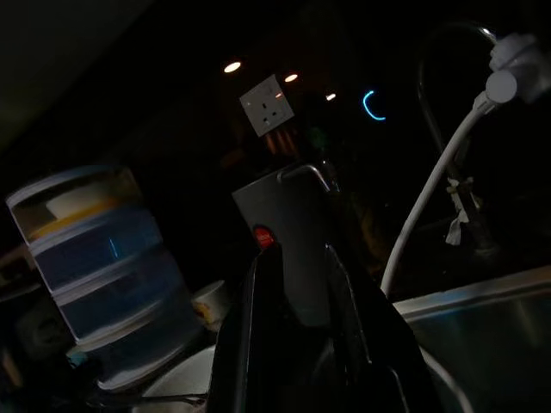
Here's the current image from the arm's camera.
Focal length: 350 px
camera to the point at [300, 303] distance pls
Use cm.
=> 52.2 cm
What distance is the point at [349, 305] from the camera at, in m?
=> 0.079 m
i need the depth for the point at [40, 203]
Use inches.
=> 24.2 in
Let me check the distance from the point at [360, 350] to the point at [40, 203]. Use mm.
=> 702 mm
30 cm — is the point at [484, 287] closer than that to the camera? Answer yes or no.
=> no
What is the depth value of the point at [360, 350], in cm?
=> 6.7 cm
